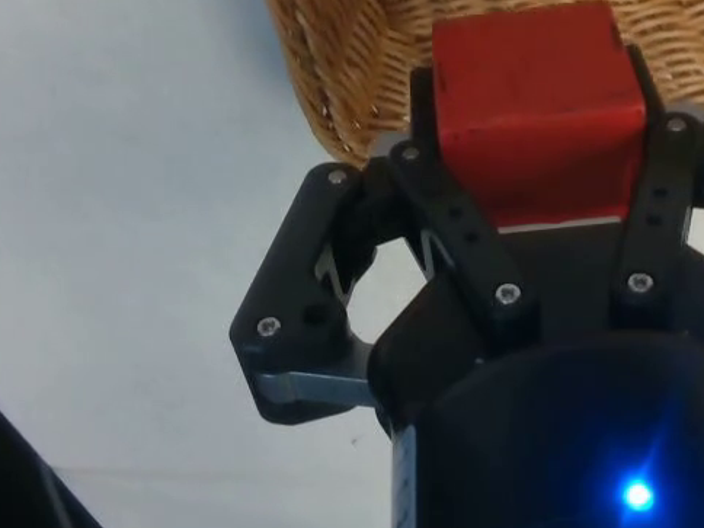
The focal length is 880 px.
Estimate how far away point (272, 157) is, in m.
0.44
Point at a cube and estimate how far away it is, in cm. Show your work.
Location: (537, 106)
Opposite edges: (438, 129), (647, 106)
Size in pixels = sqrt((647 - 438)^2 + (129 - 106)^2) = 210 px
Real size ≈ 4.2 cm
Depth = focal length * real size / size in pixels = 880 * 4.2 / 210 = 17.6 cm
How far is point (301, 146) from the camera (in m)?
0.43
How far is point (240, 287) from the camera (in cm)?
50.9
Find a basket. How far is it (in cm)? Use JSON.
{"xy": [306, 13], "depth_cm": 30.1}
